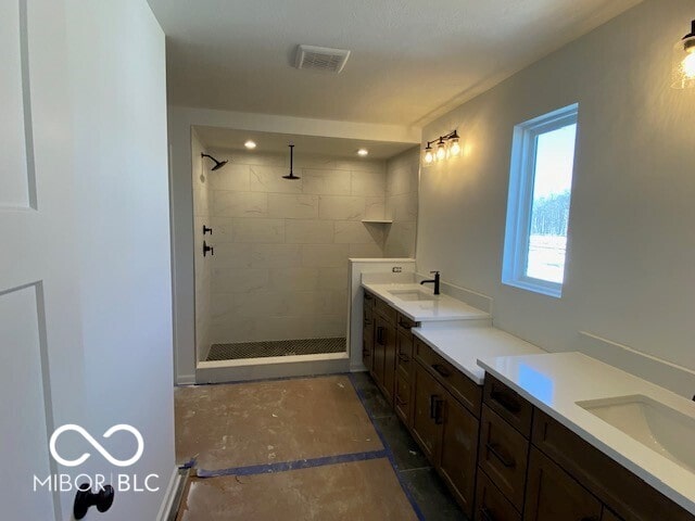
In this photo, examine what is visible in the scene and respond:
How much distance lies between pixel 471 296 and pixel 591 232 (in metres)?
0.98

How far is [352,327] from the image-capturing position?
134 inches

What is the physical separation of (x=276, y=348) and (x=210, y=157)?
87.0 inches

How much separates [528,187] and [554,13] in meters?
0.90

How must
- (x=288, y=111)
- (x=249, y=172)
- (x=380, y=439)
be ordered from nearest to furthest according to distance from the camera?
(x=380, y=439), (x=288, y=111), (x=249, y=172)

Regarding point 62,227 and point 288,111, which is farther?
point 288,111

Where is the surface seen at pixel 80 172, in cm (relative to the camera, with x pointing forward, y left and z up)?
(95, 72, 24)

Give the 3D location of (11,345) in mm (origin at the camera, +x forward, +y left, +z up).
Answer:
(501, 482, -122)

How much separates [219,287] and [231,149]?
1564 millimetres

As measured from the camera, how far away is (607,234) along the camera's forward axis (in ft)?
5.04

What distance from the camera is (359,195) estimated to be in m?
4.33

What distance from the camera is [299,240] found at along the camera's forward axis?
14.0 ft

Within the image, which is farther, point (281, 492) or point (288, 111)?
point (288, 111)

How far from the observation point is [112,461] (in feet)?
3.74

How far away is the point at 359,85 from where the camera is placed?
2342 millimetres

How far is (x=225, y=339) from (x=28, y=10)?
394 cm

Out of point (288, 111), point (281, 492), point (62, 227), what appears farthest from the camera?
point (288, 111)

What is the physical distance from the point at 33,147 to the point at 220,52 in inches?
67.4

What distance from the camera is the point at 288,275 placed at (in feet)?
14.0

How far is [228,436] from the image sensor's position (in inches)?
93.0

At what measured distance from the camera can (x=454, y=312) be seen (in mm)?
2316

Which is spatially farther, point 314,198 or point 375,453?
point 314,198

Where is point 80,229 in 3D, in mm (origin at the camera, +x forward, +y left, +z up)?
(947, 722, 84)
